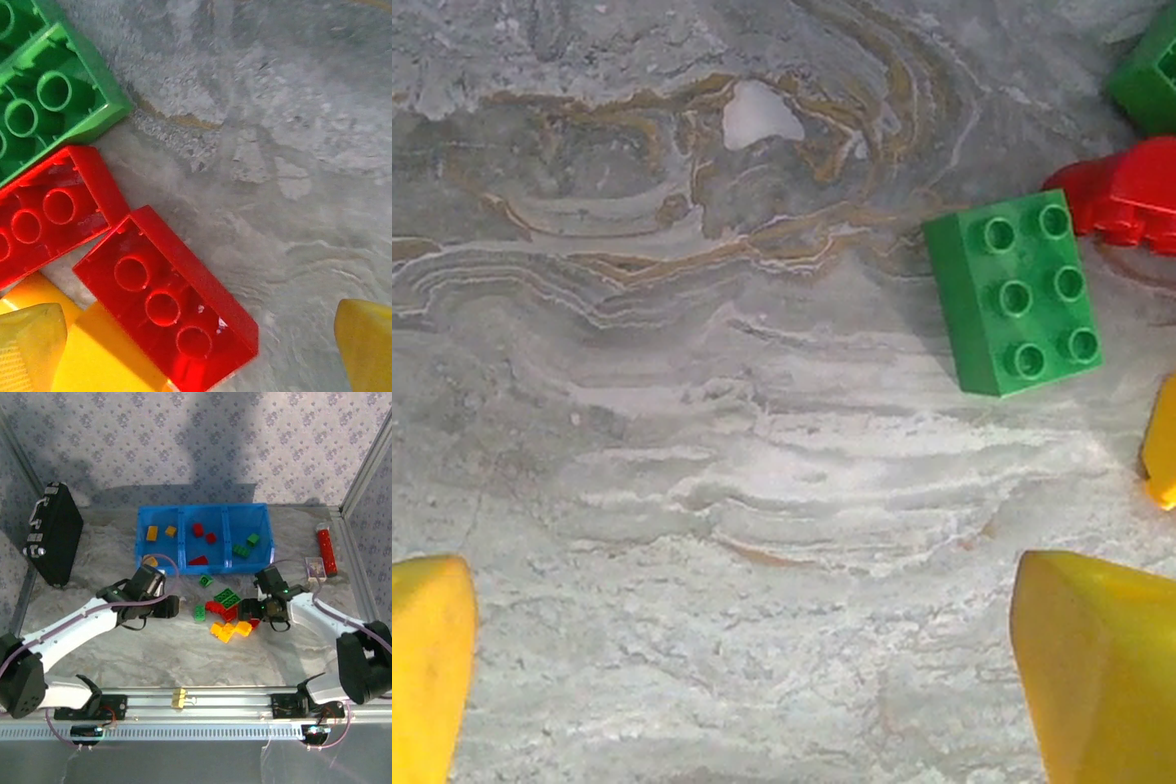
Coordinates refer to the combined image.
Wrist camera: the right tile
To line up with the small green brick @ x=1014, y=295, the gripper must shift right.
